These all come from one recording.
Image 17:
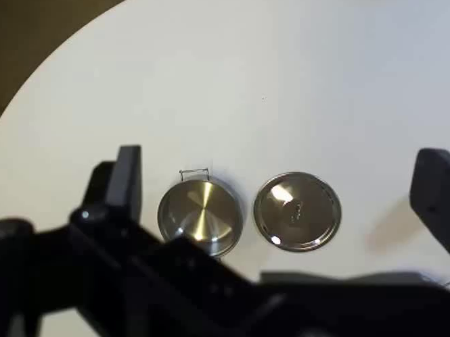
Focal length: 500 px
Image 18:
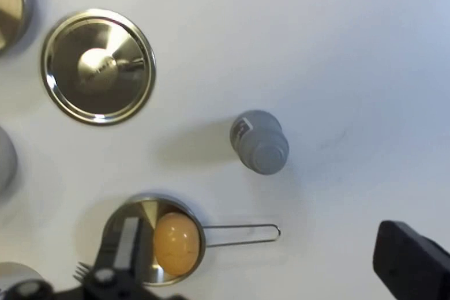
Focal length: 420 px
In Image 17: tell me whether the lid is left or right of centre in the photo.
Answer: Right.
